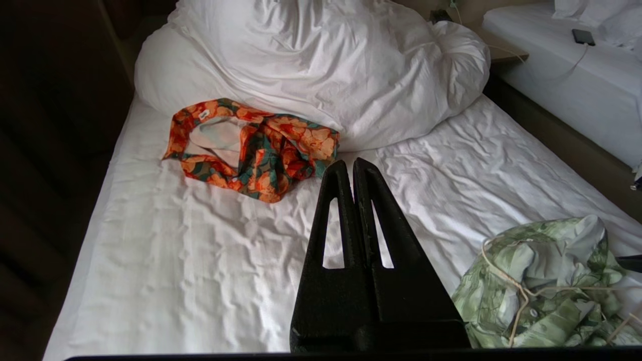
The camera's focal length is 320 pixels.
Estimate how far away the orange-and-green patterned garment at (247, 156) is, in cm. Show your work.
True size ≈ 20.8 cm
Edge pixels: (237, 191), (262, 111)
Apparent size = √((262 - 237)² + (191 - 111)²) = 84 px
Distance = focal length × true size / apparent size = 320 × 20.8 / 84 = 79.2 cm
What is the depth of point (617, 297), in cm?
55.1
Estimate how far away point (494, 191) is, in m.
0.747
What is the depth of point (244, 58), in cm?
81.5
